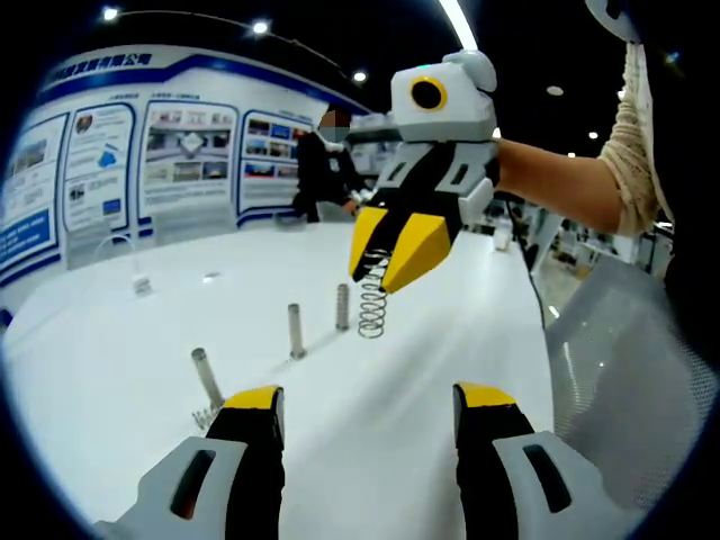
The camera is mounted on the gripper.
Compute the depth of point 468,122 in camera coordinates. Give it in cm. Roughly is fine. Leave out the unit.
13

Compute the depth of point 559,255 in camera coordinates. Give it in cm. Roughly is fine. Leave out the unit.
409

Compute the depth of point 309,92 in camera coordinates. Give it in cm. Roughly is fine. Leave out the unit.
220

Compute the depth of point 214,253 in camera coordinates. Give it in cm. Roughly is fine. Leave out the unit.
62

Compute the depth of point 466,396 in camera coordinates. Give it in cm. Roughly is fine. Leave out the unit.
9

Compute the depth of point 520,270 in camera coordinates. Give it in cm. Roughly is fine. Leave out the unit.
64

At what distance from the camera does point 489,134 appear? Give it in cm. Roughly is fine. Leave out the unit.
14

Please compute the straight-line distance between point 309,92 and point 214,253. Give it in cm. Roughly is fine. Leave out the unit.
267

